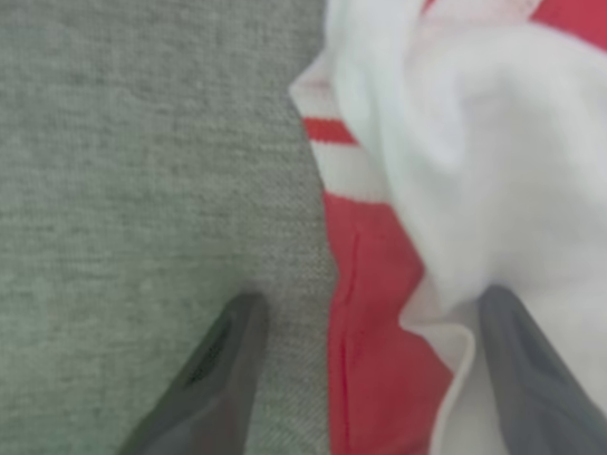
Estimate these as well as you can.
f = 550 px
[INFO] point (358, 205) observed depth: 9.2cm.
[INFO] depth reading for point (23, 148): 8.8cm.
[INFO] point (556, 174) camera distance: 8.9cm.
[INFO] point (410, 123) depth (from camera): 8.4cm.
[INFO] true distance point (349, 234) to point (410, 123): 2.1cm.
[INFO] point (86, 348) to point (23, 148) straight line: 3.1cm.
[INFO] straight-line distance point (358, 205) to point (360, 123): 1.4cm.
